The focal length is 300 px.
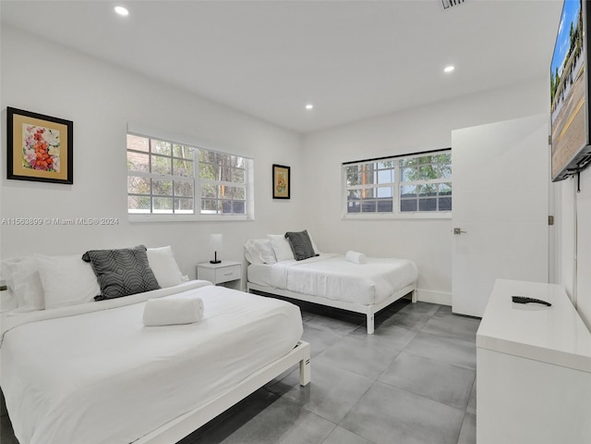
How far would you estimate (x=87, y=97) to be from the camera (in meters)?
2.75

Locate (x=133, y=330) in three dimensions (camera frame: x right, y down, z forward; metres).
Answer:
(-0.91, 0.61, 1.66)

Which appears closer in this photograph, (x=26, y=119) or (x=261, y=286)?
(x=26, y=119)

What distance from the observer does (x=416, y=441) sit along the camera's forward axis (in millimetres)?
1564

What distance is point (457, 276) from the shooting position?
3.48 metres

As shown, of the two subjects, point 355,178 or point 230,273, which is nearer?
point 230,273

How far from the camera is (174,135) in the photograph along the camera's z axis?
135 inches

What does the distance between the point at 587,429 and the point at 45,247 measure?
3436 millimetres

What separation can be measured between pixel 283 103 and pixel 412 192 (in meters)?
2.23

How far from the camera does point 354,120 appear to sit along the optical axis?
15.4ft

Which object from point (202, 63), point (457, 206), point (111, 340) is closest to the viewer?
point (111, 340)

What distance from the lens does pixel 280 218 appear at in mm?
4902

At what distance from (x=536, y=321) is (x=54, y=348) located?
7.26ft

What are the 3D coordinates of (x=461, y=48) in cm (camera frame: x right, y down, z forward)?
(151, -157, 268)

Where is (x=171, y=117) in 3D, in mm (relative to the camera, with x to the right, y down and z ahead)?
(-1436, -1201, 3412)

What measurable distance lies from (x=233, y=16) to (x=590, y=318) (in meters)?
2.80

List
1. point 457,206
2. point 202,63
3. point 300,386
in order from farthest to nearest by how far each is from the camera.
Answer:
point 457,206 > point 202,63 > point 300,386

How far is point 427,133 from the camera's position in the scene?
4.04 m

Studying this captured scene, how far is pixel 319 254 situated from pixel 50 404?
389 cm

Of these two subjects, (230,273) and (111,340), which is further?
(230,273)

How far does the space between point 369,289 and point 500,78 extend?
108 inches

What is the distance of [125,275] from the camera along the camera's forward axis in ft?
7.72

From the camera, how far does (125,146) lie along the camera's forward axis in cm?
302
